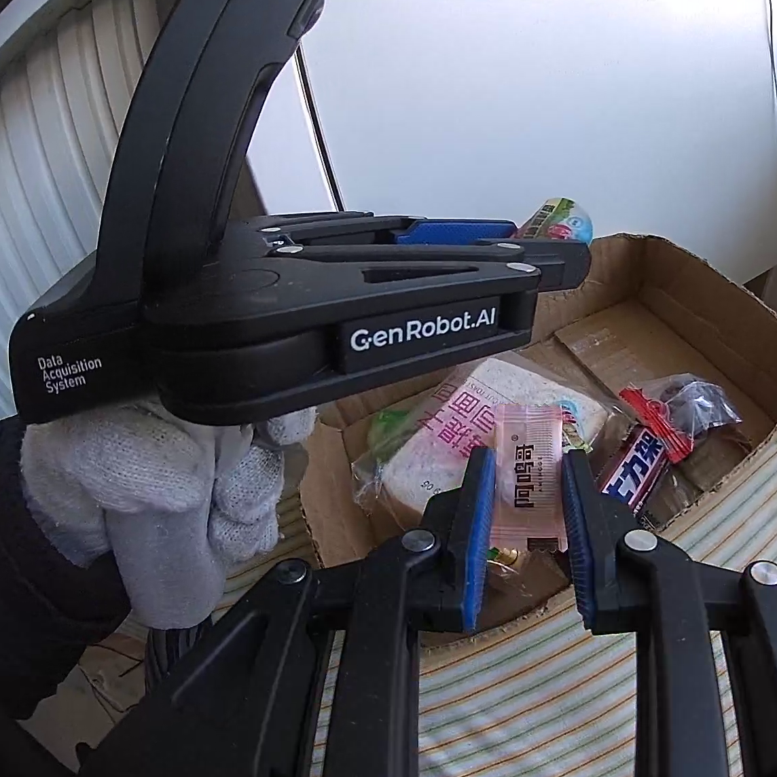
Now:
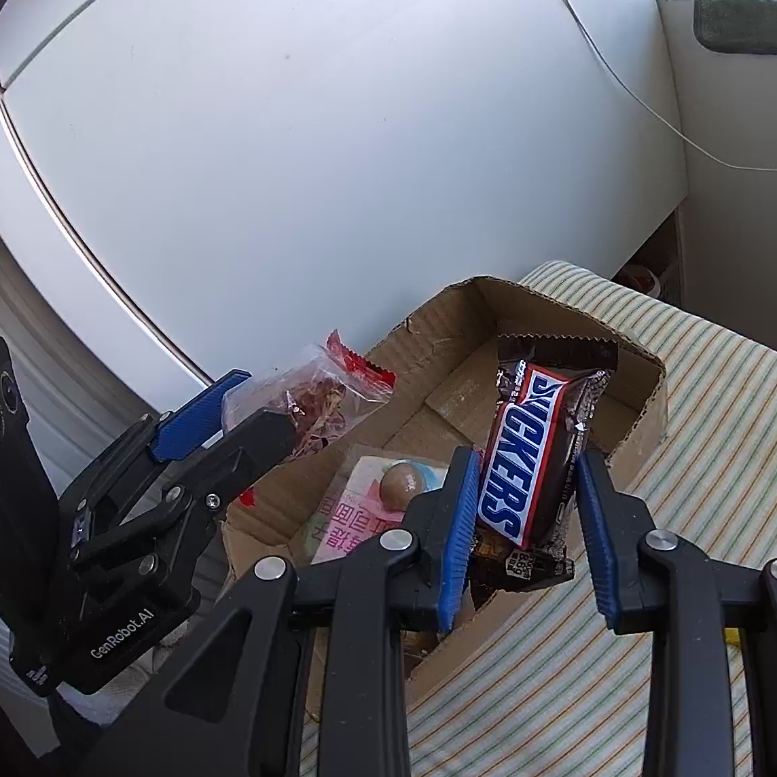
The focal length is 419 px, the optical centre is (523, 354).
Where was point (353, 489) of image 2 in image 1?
[481, 379]
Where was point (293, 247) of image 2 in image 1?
[495, 128]
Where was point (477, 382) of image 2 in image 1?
[615, 333]
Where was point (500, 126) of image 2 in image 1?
[691, 122]
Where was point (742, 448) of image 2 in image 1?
out of view
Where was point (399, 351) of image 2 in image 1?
hidden
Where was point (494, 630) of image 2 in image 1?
hidden
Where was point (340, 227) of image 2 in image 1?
[542, 135]
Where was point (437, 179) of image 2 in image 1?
[631, 139]
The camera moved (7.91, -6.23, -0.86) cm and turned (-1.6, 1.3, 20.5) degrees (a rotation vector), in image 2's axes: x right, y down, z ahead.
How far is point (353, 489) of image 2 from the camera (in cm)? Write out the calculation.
Match in image 1: (481, 379)
Lens distortion: too large to triangulate
Depth by eye ≈ 22.3 cm
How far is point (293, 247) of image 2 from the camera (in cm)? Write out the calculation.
Match in image 1: (495, 128)
Lens distortion: too large to triangulate
Depth by eye ≈ 24.0 cm
